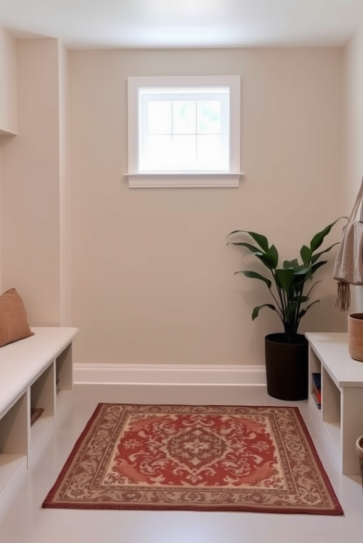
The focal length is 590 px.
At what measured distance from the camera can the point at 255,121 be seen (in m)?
4.25

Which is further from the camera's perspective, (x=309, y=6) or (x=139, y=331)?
(x=139, y=331)

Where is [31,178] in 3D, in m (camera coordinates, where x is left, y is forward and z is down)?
(1.03, 4.01, -0.64)

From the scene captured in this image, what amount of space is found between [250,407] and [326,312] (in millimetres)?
958

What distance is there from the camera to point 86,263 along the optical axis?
440cm

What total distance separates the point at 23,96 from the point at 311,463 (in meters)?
2.91

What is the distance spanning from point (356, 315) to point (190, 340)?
1358 mm

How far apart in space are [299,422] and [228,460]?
2.34ft

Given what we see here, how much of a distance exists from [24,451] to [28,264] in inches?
57.1

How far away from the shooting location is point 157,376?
4.43m

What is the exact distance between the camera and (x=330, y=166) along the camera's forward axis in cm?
427

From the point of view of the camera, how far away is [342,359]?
329cm

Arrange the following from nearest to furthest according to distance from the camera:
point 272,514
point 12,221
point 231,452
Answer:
point 272,514, point 231,452, point 12,221

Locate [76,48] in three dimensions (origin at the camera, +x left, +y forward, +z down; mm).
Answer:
(755, 4180, -1606)

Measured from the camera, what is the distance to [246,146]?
4277 mm

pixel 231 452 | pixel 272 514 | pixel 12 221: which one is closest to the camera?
pixel 272 514

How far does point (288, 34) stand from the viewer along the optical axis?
3.83 meters

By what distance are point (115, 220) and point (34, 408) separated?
1496 millimetres

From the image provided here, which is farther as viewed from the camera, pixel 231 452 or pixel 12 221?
pixel 12 221

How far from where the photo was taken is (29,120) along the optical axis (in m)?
3.98

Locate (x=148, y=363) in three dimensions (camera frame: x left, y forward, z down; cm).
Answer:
(25, 445, 68)

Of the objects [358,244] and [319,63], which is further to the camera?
[319,63]

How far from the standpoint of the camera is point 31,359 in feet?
10.4
